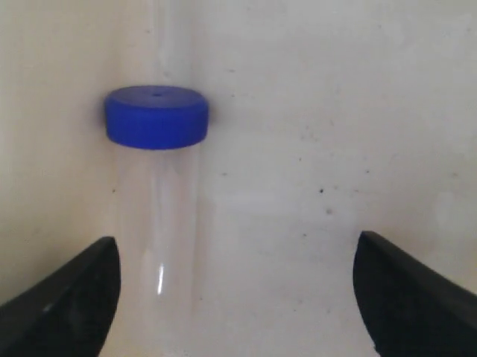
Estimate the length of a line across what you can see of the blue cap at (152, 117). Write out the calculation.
Real size ≈ 3.3 cm
Edge pixels: (105, 117), (208, 117)
Size in pixels = 208 − 105 = 103 px
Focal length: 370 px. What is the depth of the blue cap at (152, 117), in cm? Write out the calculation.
Depth = focal length × real size ÷ size in pixels = 370 × 3.3 ÷ 103 = 11.9 cm
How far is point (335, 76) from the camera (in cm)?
11.9
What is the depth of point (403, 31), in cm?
11.0
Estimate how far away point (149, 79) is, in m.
0.14
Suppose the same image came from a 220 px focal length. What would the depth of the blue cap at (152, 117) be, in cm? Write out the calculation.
Depth = focal length × real size ÷ size in pixels = 220 × 3.3 ÷ 103 = 7.0 cm
